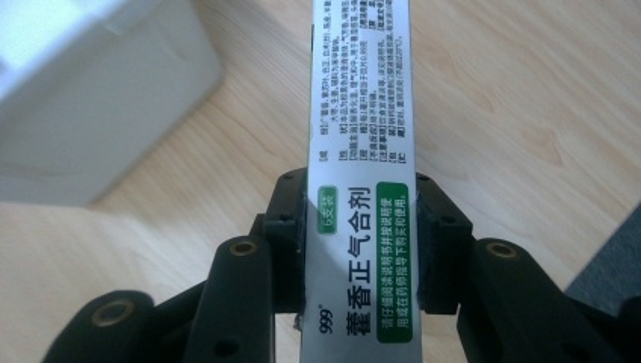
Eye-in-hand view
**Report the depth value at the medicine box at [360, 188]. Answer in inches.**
3.4 in.

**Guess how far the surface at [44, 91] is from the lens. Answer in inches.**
5.9 in.

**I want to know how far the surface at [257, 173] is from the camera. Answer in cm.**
25.9 cm.

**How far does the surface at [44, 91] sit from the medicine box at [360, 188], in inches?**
6.2 in.

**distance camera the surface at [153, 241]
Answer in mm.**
250 mm.

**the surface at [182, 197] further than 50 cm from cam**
Nope.

